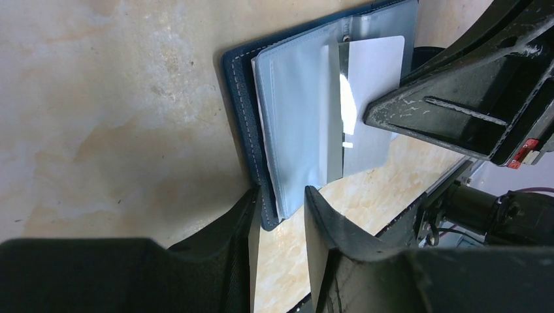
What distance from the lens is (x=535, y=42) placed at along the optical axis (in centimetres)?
14.3

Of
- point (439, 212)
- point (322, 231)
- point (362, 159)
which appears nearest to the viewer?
point (322, 231)

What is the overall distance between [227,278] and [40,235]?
0.07 meters

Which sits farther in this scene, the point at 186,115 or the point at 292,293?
the point at 292,293

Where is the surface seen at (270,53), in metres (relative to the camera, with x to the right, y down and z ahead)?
(-0.005, -0.043, 0.118)

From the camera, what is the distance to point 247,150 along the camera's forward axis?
0.443 ft

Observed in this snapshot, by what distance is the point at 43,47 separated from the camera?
77 mm

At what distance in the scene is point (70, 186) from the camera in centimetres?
9.2

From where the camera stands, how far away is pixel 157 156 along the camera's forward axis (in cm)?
10.9

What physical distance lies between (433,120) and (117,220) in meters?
0.17

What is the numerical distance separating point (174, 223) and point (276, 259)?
0.293 feet

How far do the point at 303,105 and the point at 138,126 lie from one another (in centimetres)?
7.6

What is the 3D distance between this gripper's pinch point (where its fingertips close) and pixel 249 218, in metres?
0.05

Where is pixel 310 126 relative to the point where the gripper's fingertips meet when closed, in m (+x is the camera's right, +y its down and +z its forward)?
(0.016, -0.035, 0.002)

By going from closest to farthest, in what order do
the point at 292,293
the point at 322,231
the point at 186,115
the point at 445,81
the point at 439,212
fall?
the point at 322,231
the point at 186,115
the point at 445,81
the point at 292,293
the point at 439,212

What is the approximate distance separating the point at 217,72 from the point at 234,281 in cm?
8.0

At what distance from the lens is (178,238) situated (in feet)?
0.42

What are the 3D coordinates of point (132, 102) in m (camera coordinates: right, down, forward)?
(-0.051, -0.019, 0.097)

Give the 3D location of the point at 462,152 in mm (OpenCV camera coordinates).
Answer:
(110, -3, 171)

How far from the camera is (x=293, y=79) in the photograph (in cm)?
13.1

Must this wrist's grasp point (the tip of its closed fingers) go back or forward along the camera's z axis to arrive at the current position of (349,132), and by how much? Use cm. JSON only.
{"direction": "forward", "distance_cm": 2.5}

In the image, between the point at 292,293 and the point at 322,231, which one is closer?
the point at 322,231

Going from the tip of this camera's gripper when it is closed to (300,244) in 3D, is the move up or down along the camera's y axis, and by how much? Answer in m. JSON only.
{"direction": "down", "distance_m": 0.044}

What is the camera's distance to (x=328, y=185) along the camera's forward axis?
0.671 ft

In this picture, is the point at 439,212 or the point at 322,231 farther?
the point at 439,212

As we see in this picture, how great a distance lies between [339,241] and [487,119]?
14.0 centimetres

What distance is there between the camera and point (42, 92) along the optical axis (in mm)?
79
